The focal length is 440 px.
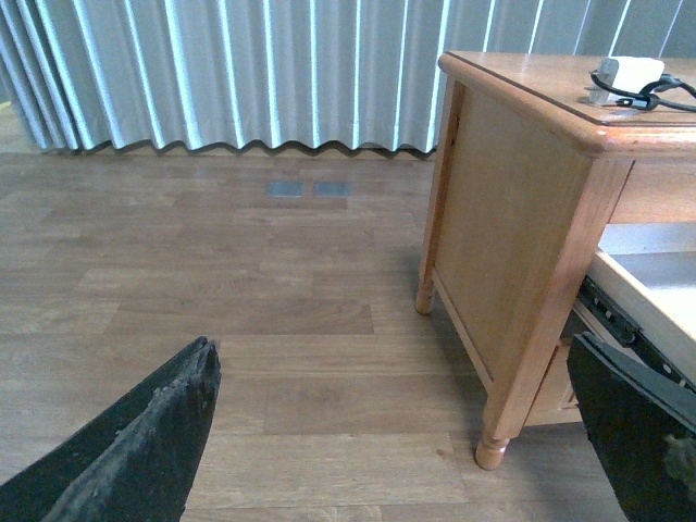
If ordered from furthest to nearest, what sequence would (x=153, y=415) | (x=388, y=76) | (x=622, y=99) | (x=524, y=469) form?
(x=388, y=76)
(x=524, y=469)
(x=622, y=99)
(x=153, y=415)

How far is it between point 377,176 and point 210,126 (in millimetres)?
754

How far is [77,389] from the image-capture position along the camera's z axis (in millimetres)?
775

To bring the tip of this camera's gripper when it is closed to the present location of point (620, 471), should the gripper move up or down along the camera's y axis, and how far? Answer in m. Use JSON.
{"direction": "down", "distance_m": 0.022}

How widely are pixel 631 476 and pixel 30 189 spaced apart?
1.91 m

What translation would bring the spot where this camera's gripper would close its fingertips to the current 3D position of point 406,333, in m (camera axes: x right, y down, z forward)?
(0.114, 0.122, 0.821)

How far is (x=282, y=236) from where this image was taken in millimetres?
1279

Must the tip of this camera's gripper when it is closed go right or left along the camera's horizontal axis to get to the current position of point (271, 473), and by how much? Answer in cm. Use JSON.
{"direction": "left", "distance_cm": 12.4}

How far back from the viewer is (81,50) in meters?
1.61

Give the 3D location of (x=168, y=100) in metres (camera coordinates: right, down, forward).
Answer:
(-0.726, -0.674, 1.744)

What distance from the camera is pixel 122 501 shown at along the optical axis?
0.06 m

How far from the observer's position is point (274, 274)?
3.631 feet

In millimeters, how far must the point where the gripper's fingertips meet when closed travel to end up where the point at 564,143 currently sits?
371

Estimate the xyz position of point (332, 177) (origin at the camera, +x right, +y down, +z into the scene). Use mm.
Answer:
(-60, -347, 1691)

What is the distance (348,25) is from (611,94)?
4.971ft

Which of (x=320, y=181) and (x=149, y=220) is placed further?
(x=320, y=181)

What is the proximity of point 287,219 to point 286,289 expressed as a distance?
39.2cm

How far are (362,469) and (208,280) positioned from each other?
0.62 metres

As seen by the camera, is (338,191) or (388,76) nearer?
(338,191)

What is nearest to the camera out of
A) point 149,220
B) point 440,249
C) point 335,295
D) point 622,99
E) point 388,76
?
point 622,99

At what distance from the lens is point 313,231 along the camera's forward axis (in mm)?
1310

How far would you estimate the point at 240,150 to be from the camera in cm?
192.8

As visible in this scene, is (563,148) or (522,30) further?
(522,30)

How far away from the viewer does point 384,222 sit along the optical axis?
1372mm

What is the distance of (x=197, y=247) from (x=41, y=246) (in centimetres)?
43.3

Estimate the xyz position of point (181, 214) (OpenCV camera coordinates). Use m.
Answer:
(-0.533, -0.167, 1.384)

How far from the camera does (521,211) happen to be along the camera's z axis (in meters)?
0.49
